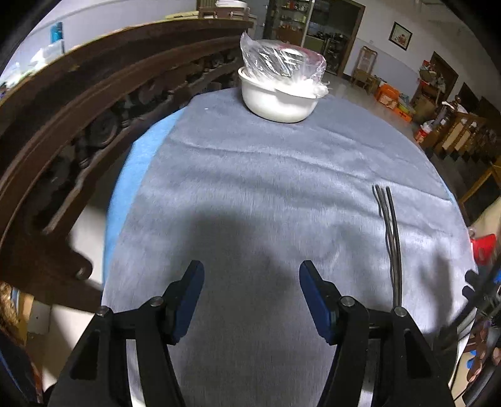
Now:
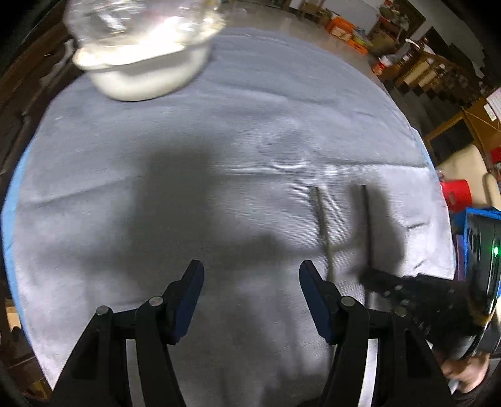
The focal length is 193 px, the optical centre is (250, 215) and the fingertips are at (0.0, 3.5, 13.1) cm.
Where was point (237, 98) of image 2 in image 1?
[329, 135]
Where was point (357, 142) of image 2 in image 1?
[397, 173]
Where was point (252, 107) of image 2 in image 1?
[338, 141]
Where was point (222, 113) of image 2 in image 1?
[323, 140]
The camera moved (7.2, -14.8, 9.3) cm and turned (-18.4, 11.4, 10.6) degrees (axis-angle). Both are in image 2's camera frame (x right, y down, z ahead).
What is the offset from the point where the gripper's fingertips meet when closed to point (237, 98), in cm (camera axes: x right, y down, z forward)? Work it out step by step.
In image 1: (329, 135)
Lens distortion: too large to triangulate
Depth by eye ≈ 20.5 cm
Right of the camera ≈ -1.5 cm
Down from the camera ≈ -14.4 cm
Offset = (right, down, depth) − fingertips = (-1.5, -14.4, 20.5) − (0.0, 3.5, 13.1) = (-1.5, -17.9, 7.4) cm
Between the fingers? no
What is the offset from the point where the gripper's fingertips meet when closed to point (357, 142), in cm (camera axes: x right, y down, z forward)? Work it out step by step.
In image 1: (397, 173)
Lens distortion: too large to triangulate
Depth by eye ≈ 23.9 cm
Right of the camera ≈ 16.0 cm
Down from the camera ≈ -10.8 cm
Offset = (right, down, depth) − fingertips = (16.0, -10.8, 23.9) − (0.0, 3.5, 13.1) = (16.0, -14.3, 10.8) cm
Between the fingers? no
